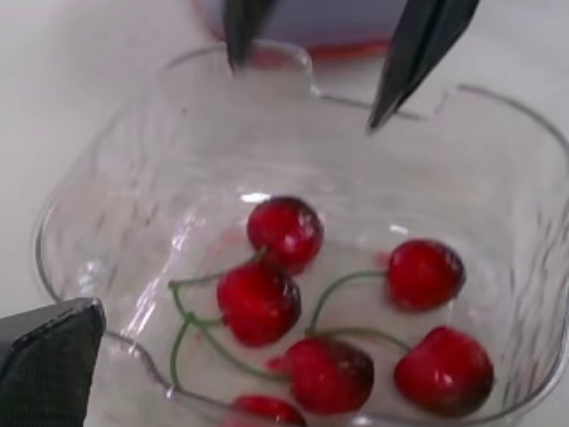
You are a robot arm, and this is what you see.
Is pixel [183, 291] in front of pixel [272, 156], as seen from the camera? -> Yes.
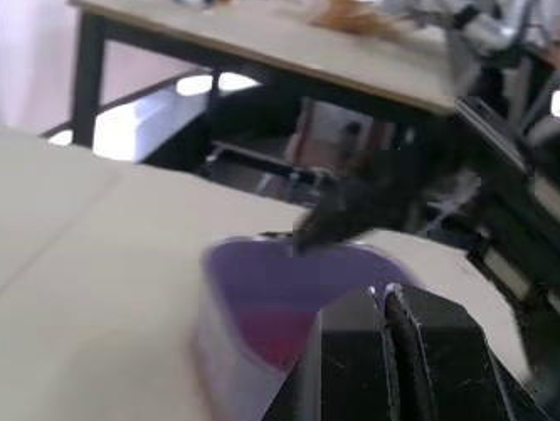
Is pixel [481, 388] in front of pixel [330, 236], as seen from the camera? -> Yes.
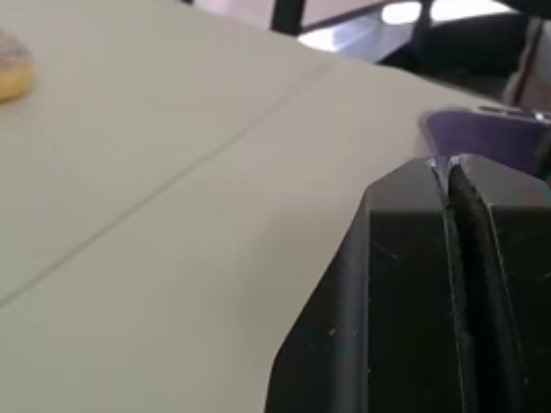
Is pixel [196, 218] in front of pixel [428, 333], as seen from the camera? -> No.
